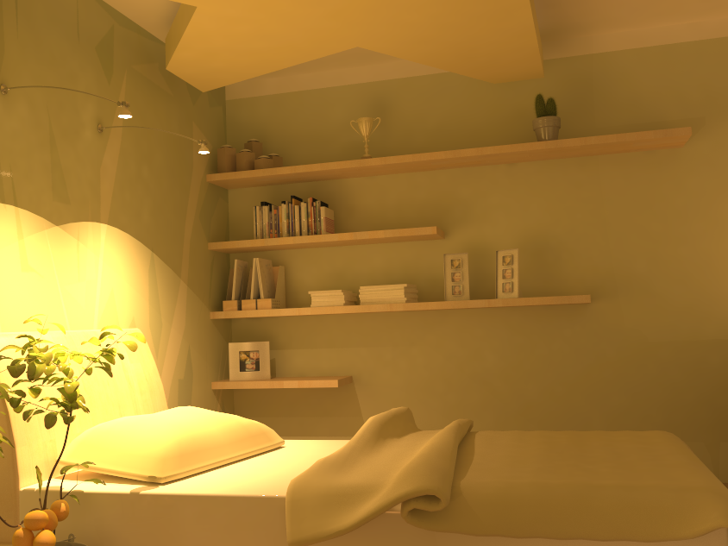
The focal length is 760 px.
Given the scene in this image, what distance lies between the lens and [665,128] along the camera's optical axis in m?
4.11

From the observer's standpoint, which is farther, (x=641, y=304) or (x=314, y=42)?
(x=641, y=304)

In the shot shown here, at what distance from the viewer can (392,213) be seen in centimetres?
445

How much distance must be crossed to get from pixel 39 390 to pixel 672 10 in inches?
136

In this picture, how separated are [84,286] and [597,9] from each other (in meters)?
2.81

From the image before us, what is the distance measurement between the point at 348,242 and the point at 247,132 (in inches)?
39.8

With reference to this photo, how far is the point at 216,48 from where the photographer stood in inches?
137

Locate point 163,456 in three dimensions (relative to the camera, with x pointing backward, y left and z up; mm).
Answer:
(-2497, 658, -603)

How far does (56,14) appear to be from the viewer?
10.2 feet

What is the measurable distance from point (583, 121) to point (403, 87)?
3.40 ft

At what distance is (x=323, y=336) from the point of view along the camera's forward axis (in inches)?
178

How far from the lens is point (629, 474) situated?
218cm

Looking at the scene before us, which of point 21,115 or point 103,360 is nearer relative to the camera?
point 21,115

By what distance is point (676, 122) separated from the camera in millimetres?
4094

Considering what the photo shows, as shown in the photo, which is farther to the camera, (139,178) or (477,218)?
(477,218)

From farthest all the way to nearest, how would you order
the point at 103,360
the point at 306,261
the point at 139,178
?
the point at 306,261
the point at 139,178
the point at 103,360

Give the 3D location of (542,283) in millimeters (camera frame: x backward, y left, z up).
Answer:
(-4221, -974, -56)

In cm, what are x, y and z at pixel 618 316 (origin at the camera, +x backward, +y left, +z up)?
(-411, -135, -23)

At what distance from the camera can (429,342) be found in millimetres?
4354

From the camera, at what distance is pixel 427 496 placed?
6.70ft

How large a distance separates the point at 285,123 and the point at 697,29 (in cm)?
234

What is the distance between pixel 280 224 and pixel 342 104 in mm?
827

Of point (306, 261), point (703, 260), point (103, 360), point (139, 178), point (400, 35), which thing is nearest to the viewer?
point (103, 360)
